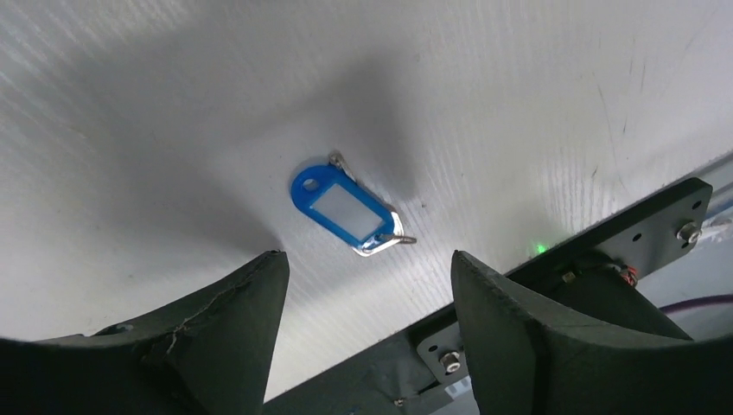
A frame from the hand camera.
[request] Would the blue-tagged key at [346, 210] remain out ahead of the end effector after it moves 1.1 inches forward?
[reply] No
